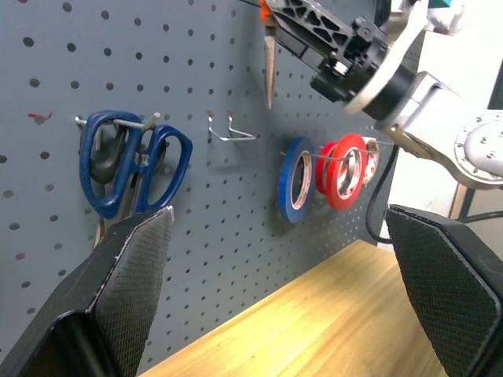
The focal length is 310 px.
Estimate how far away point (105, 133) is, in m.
0.228
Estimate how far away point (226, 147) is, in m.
0.325
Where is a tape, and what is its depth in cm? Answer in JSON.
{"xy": [292, 210], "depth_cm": 40.1}
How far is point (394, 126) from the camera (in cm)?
25.1
